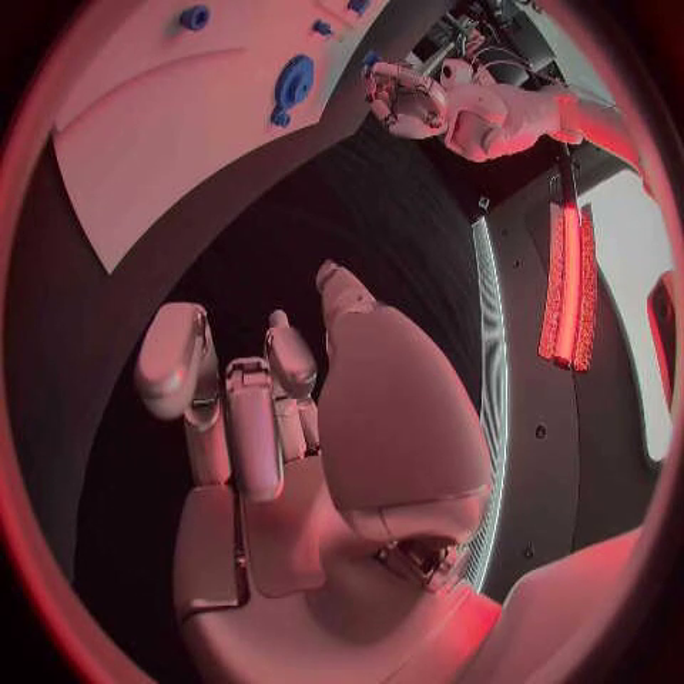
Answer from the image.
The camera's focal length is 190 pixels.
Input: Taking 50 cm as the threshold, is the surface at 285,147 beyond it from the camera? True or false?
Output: False
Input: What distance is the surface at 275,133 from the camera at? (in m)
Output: Close to 0.213 m.
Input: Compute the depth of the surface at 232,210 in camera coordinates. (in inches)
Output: 10.5 in or so.
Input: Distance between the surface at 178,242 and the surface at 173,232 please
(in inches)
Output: It's about 0.9 in.
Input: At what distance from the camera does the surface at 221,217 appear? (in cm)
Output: I'd estimate 24.6 cm.
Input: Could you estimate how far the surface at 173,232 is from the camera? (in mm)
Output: About 159 mm from the camera.
